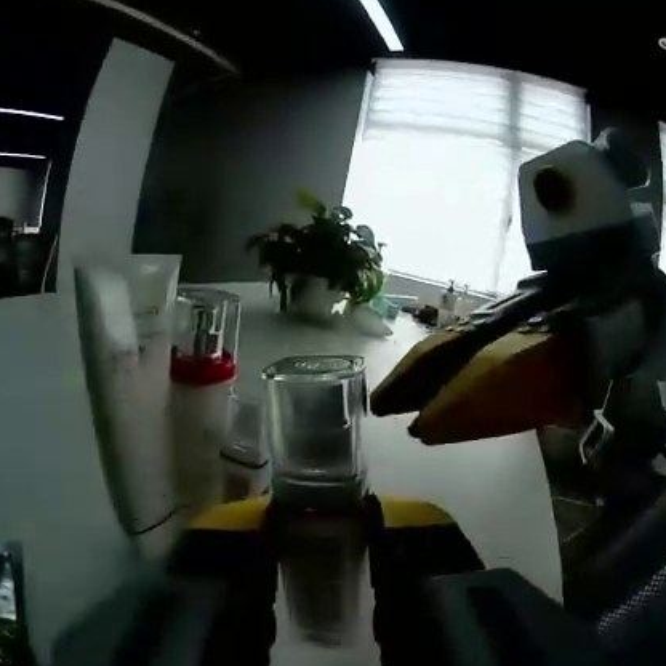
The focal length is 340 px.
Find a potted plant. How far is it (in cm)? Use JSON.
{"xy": [322, 261], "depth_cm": 86.8}
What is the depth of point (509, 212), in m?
1.938
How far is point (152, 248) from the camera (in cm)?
293.8
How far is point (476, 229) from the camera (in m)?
2.066
